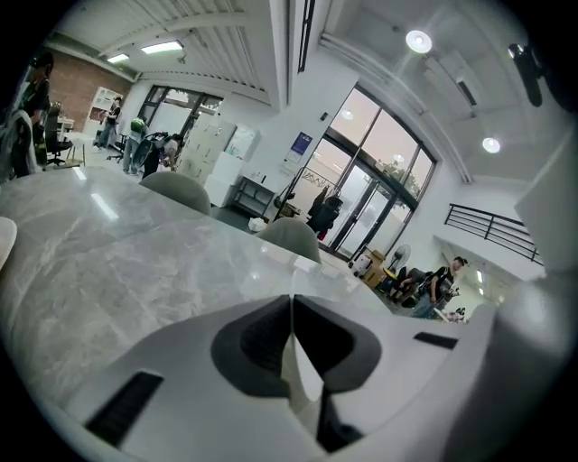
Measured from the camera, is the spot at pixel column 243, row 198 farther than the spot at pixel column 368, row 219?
no
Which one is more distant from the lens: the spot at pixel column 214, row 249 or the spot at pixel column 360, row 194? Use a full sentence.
Comparing the spot at pixel column 214, row 249 with the spot at pixel column 360, row 194, the object at greater depth is the spot at pixel column 360, row 194.
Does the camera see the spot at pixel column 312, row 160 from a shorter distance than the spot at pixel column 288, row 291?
no
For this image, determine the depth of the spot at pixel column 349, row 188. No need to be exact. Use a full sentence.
The camera's distance to the spot at pixel column 349, row 188 comes out to 3.1 m.
